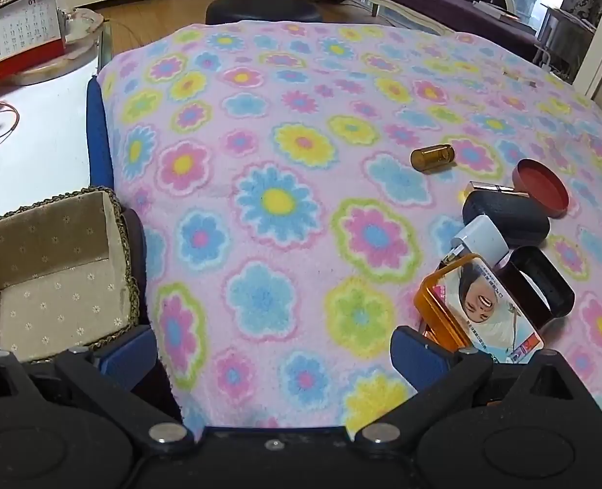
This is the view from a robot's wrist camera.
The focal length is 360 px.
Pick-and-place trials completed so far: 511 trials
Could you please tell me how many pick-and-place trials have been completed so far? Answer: So far, 511 pick-and-place trials have been completed.
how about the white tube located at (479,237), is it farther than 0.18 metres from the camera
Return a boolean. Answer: True
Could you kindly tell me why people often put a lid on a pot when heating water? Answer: A lid keeps the heat in, so the water boils faster.
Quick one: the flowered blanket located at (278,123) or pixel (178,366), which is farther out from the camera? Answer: flowered blanket located at (278,123)
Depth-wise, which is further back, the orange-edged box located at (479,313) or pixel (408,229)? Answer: pixel (408,229)
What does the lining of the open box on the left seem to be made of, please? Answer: Beige fabric
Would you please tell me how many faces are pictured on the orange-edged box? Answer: There is one face pictured on the box.
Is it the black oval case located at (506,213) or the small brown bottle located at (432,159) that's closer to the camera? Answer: black oval case
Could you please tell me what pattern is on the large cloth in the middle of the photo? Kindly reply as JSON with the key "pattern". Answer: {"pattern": "flowers"}
